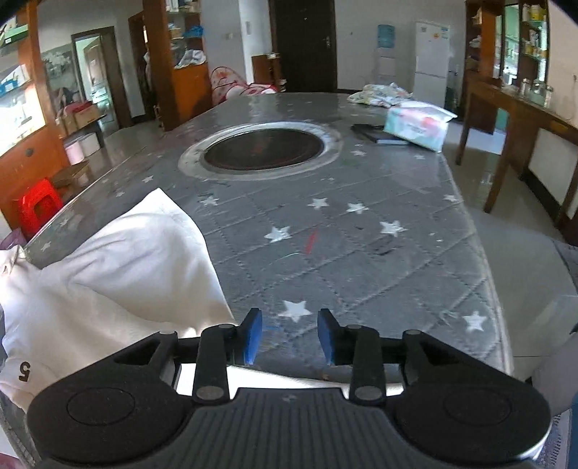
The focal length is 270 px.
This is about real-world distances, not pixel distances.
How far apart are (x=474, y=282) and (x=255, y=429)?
254mm

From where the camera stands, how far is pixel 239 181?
0.38m

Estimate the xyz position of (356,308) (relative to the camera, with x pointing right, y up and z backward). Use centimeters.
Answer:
(5.5, -4.7, -21.0)

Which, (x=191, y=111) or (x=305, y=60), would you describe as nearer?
(x=191, y=111)

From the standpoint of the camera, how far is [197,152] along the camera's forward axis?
0.50 m

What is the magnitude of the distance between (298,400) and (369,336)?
0.137ft

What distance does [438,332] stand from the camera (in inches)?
7.24

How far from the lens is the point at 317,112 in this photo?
668 mm

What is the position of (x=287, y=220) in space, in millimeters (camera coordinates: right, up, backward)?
(-2, 34, -302)

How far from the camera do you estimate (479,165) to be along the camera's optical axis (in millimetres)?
1932

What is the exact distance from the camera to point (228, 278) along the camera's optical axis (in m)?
0.24

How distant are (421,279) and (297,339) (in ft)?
0.41

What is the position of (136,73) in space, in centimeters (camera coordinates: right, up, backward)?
(-253.3, 295.3, -319.7)

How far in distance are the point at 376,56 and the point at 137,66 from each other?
3.80 meters

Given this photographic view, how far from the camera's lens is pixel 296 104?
750 mm

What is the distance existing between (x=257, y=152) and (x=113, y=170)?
1.136ft

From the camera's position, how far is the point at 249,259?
0.26 metres

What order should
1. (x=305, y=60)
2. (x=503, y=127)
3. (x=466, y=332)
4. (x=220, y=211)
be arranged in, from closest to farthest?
(x=466, y=332) → (x=220, y=211) → (x=503, y=127) → (x=305, y=60)

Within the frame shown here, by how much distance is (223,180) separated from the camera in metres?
0.39

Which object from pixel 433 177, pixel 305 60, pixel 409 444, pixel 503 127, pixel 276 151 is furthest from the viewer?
pixel 305 60

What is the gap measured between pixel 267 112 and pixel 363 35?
3814 millimetres

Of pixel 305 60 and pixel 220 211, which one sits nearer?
pixel 220 211

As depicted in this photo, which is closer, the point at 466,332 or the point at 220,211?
the point at 466,332
